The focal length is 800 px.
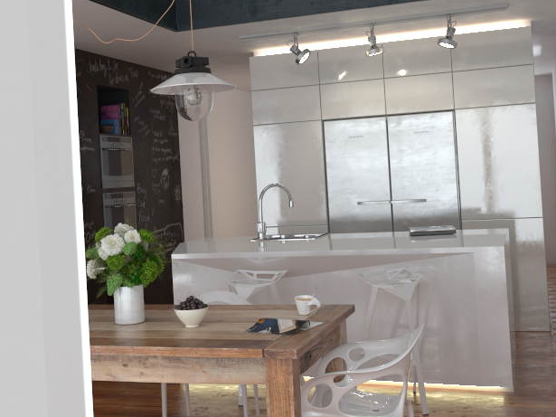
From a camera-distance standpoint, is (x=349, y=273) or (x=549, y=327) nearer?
(x=349, y=273)

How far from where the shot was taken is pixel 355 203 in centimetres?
694

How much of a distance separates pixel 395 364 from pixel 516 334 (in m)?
3.65

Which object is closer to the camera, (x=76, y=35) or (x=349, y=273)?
(x=349, y=273)

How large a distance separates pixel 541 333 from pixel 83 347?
19.5 ft

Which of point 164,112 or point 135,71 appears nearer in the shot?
point 135,71

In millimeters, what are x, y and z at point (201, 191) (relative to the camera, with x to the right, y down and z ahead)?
(-884, -198, 9189)

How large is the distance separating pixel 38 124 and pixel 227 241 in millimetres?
4862

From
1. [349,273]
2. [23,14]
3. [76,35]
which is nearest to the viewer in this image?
[23,14]

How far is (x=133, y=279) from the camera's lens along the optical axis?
3.47 meters

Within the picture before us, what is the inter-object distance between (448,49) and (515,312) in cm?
221

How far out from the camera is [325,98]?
6.96 meters

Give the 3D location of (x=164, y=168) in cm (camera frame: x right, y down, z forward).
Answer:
(-115, -40, 805)

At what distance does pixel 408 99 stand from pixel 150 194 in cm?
265

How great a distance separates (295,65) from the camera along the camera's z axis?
23.1 feet

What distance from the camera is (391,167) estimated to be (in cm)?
683

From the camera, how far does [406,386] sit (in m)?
3.25

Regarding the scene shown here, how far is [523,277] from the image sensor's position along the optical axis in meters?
6.56

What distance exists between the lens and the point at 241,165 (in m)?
10.3

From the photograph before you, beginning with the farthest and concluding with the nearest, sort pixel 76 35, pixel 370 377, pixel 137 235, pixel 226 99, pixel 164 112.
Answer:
pixel 226 99 → pixel 164 112 → pixel 76 35 → pixel 137 235 → pixel 370 377

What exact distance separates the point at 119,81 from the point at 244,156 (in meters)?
3.35

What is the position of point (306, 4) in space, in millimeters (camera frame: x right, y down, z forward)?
(202, -1470, 5712)

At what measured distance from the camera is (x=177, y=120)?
27.6 ft
